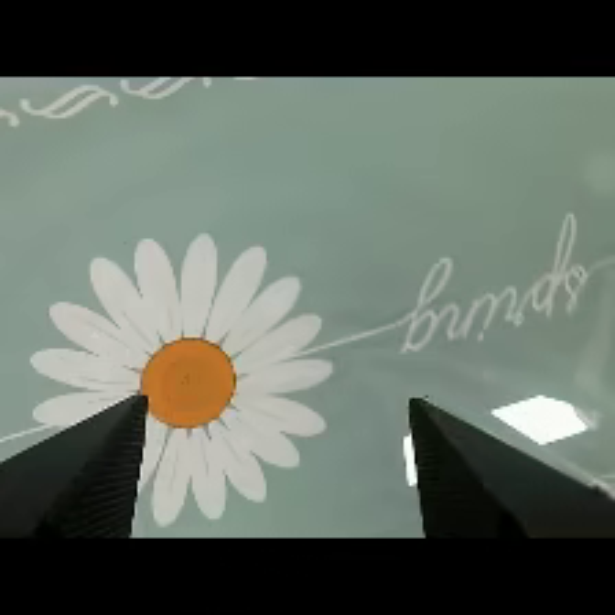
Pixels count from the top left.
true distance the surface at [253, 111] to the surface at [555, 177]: 13.8 centimeters
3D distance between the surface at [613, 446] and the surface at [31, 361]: 27.8 centimeters
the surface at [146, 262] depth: 25.1 centimeters
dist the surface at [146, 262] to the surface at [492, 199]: 15.0 centimeters
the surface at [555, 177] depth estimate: 29.1 centimeters
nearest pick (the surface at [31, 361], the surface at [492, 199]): the surface at [31, 361]
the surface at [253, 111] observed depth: 25.1 centimeters
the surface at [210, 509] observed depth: 27.9 centimeters
